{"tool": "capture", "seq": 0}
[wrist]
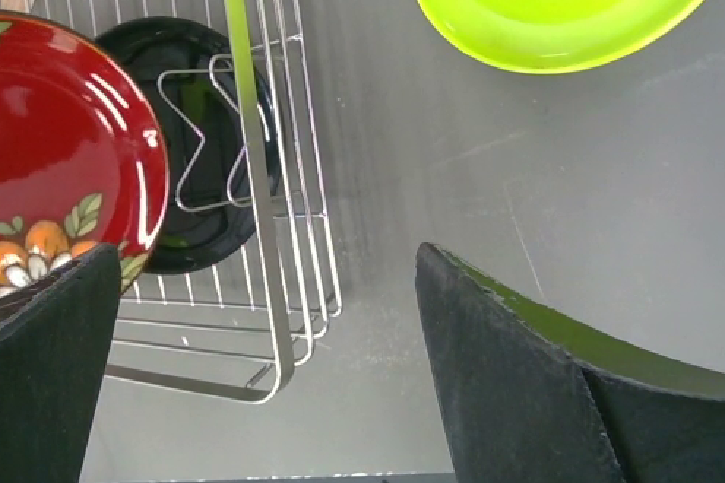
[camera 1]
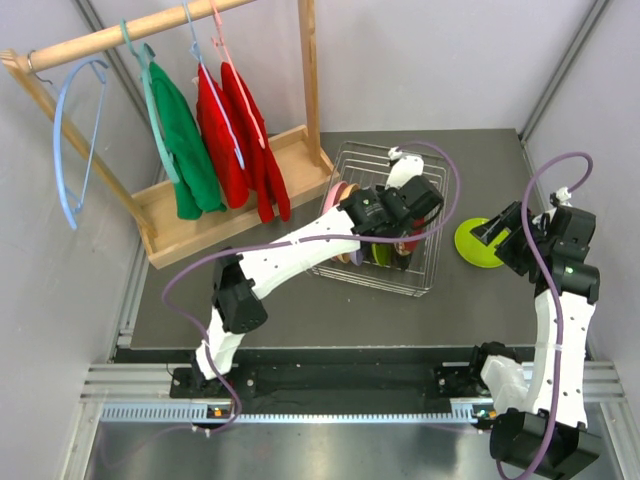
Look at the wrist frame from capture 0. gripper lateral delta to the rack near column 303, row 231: Right: 1.9cm.
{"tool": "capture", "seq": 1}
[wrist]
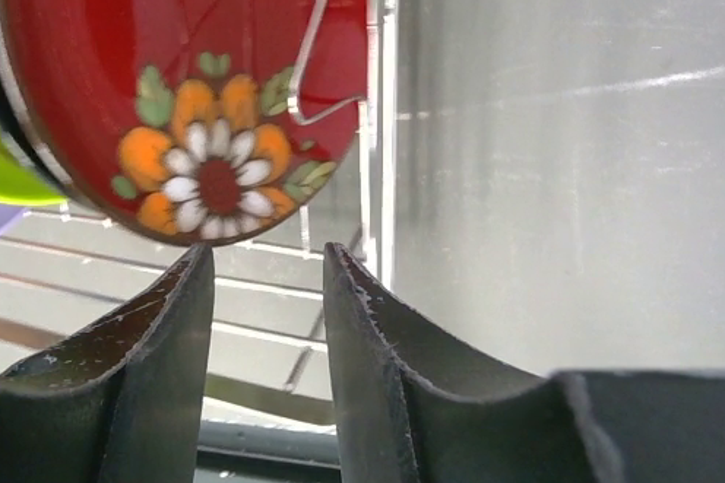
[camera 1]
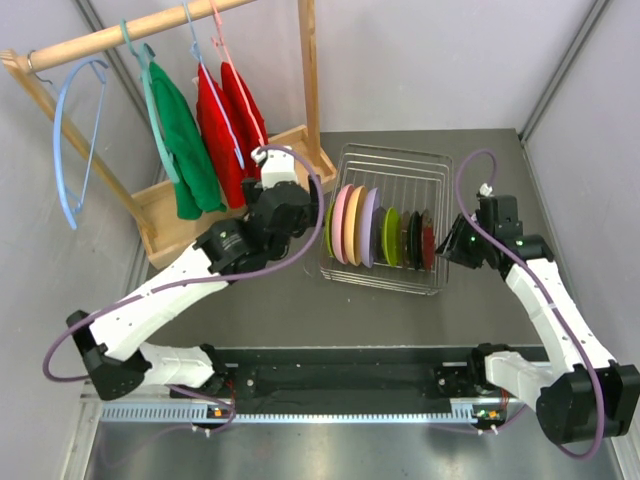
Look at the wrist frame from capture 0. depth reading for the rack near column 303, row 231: 39.2cm.
